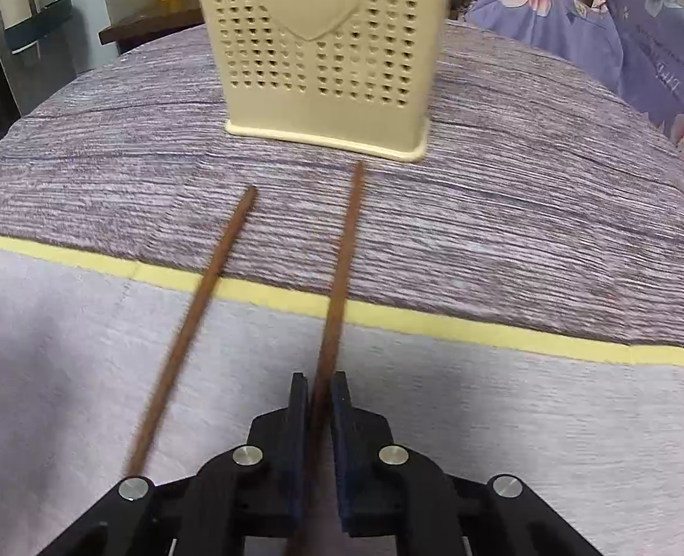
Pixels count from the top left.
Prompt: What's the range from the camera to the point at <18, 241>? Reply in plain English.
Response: From where the picture was taken, the point at <18, 241> is about 6.8 in away.

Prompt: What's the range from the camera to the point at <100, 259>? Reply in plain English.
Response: From where the picture was taken, the point at <100, 259> is about 6.5 in away.

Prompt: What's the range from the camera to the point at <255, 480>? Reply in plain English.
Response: From where the picture was taken, the point at <255, 480> is about 2.8 in away.

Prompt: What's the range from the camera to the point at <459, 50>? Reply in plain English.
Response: From where the picture was taken, the point at <459, 50> is about 14.1 in away.

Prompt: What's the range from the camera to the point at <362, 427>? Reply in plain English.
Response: From where the picture was taken, the point at <362, 427> is about 3.6 in away.

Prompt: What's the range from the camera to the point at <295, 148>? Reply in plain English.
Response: From where the picture was taken, the point at <295, 148> is about 8.6 in away.

